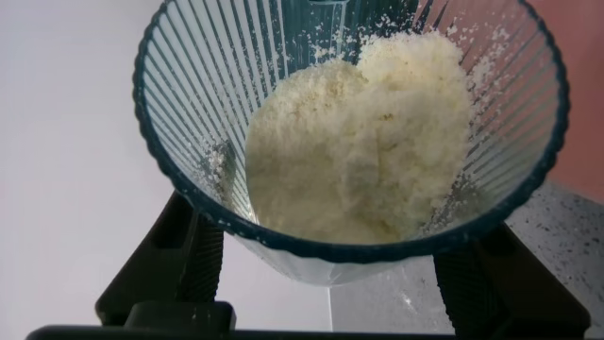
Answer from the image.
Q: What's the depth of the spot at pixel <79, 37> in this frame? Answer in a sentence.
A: From the viewpoint of this photo, the spot at pixel <79, 37> is 47.8 centimetres away.
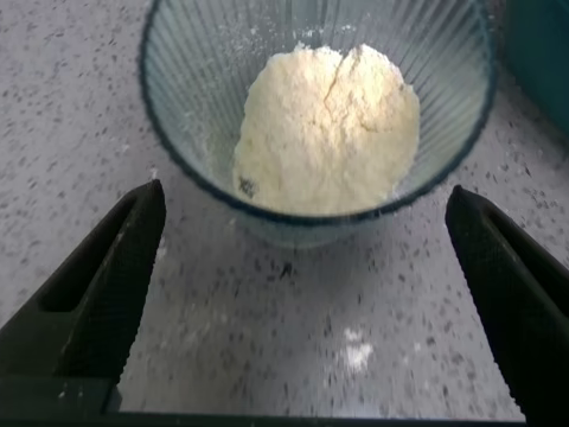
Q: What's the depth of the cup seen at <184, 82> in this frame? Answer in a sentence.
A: From the viewpoint of this photo, the cup seen at <184, 82> is 10.7 centimetres away.
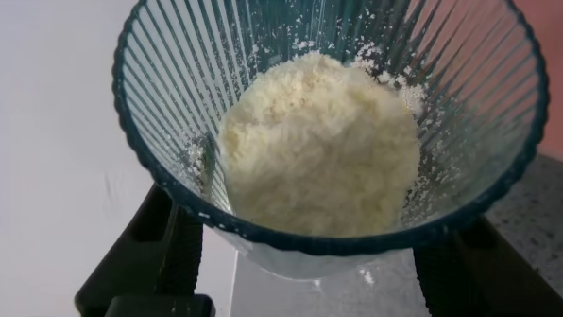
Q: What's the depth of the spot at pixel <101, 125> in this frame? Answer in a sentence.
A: From the viewpoint of this photo, the spot at pixel <101, 125> is 38.8 centimetres away.
